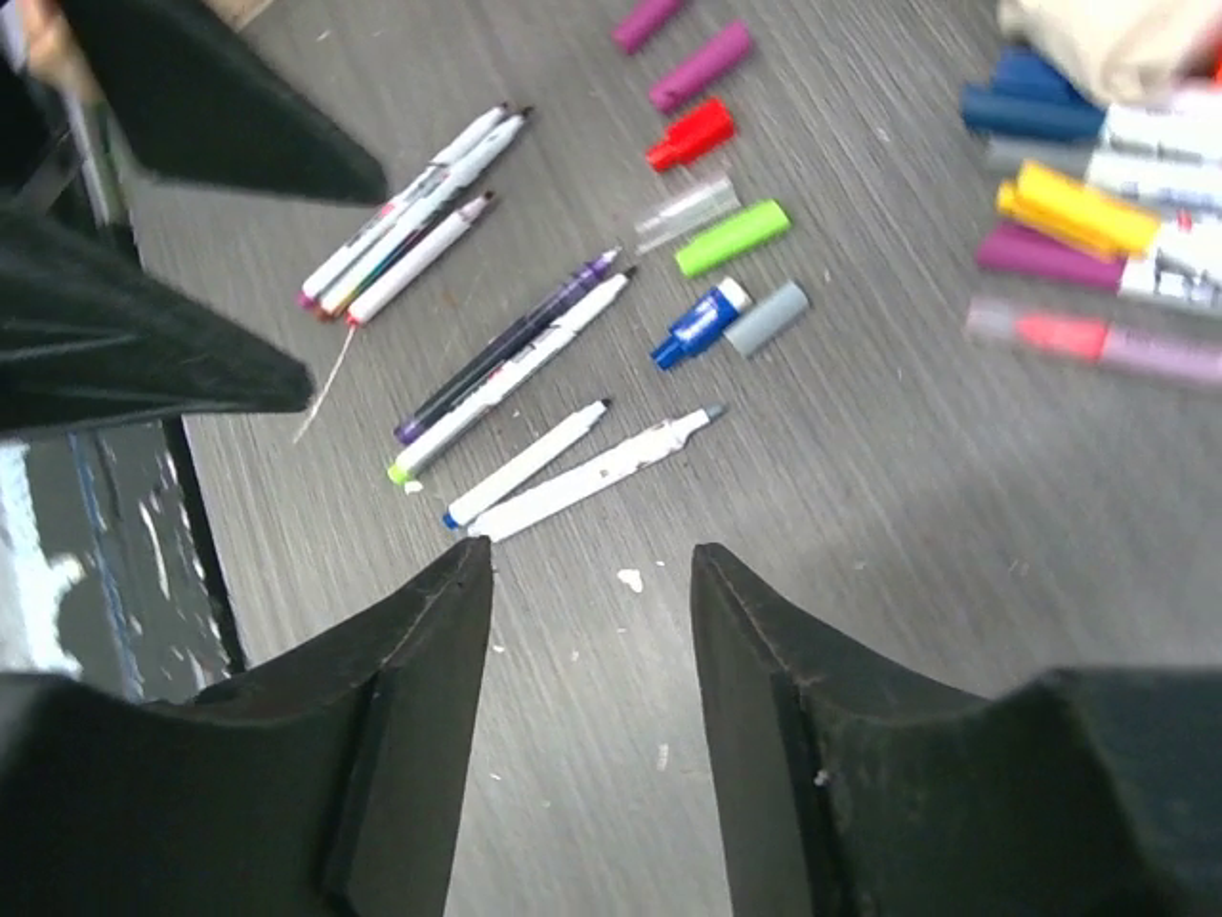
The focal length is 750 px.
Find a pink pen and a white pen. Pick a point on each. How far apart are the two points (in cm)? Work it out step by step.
Pink pen: at (728, 46), depth ≈ 28.0 cm
White pen: at (548, 447), depth ≈ 29.5 cm
Difference across the image ≈ 16.5 cm
Depth difference = 29.5 - 28.0 = 1.5 cm
Distance = sqrt(difference across the image^2 + depth difference^2) = sqrt(16.5^2 + 1.5^2) = 16.6 cm
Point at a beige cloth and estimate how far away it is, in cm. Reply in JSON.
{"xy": [1121, 48], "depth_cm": 20.9}
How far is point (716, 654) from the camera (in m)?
0.121
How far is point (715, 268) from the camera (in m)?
0.284
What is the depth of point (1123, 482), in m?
0.228
